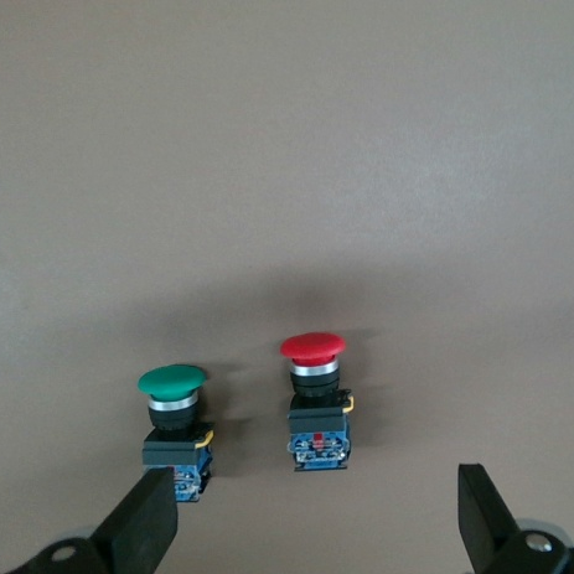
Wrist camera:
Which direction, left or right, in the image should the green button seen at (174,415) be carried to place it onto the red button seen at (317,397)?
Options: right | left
right
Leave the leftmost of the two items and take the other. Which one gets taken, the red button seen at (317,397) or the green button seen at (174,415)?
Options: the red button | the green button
the red button
